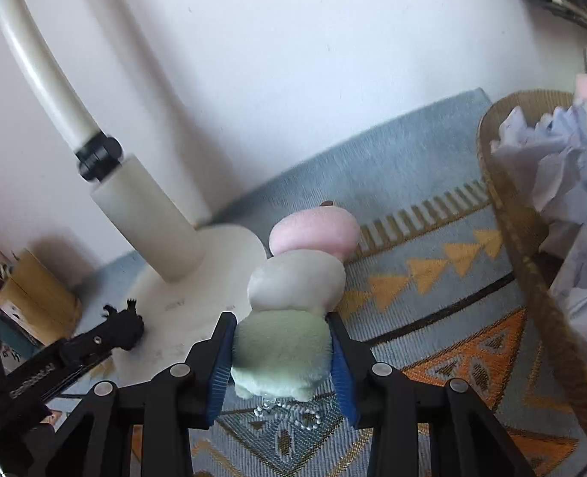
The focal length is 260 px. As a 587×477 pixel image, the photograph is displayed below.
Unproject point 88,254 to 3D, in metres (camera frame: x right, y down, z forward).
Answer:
(-0.286, 0.022, 0.292)

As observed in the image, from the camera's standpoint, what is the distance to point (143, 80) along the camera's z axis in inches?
7.22

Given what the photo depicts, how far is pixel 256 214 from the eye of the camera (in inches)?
9.85

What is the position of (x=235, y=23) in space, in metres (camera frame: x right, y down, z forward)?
(-0.047, -0.190, 0.173)

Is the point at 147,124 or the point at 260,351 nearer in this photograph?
the point at 260,351

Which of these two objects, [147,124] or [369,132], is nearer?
[147,124]

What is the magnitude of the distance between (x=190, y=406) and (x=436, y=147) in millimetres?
260

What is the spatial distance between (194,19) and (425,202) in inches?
9.59

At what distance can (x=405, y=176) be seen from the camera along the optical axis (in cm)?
20.3

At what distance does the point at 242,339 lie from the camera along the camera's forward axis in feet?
0.330

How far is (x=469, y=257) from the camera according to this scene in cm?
13.9

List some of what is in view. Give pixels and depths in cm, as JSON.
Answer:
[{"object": "plush dumpling skewer", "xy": [296, 291], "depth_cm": 11.6}, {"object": "patterned rug", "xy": [437, 291], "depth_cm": 13.6}]

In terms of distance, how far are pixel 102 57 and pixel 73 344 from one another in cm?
24.5

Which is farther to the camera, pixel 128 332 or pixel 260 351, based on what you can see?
pixel 128 332

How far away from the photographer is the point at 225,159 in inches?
10.19

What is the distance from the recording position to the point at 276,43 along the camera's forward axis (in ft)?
0.638

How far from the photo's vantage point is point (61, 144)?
0.630ft

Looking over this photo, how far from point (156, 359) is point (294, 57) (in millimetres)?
286
